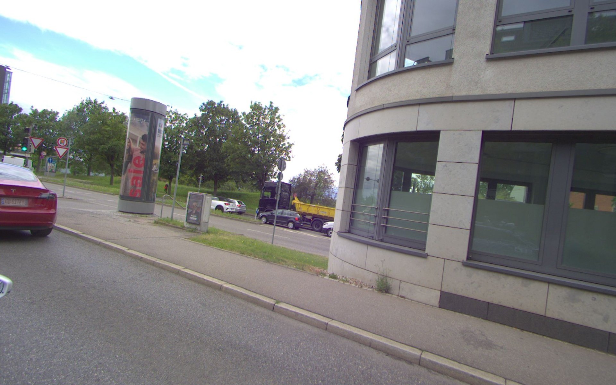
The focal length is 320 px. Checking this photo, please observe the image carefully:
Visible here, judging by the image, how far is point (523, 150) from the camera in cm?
651

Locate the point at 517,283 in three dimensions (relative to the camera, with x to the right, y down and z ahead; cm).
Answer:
(300, 114, 457)

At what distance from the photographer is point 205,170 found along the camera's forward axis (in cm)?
3918

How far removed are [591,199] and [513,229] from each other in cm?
100

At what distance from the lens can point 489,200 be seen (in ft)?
16.4

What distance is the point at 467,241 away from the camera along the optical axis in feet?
16.1

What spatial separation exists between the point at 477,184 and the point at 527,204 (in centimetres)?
73

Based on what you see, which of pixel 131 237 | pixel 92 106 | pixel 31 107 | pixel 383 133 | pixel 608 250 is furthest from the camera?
pixel 92 106

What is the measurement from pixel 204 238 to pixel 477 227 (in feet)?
22.0

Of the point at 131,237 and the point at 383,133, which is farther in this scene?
the point at 131,237

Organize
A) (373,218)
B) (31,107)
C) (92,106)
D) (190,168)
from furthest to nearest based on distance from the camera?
1. (92,106)
2. (31,107)
3. (190,168)
4. (373,218)

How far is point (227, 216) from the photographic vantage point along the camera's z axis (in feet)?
83.2

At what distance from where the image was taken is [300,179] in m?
40.2

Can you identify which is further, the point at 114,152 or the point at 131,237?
the point at 114,152

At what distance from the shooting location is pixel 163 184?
4917 centimetres

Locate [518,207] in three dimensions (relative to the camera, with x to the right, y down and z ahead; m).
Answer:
(3.17, 0.09, 4.79)

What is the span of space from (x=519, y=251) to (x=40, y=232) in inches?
336

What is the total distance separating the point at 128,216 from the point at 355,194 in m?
9.94

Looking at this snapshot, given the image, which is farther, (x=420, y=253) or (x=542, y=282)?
(x=420, y=253)

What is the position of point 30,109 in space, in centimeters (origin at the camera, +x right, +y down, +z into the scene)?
(-4107, -1296, 4660)

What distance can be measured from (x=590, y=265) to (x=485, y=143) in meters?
2.14

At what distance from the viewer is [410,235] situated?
5.70 meters

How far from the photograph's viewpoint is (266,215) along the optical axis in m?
26.5
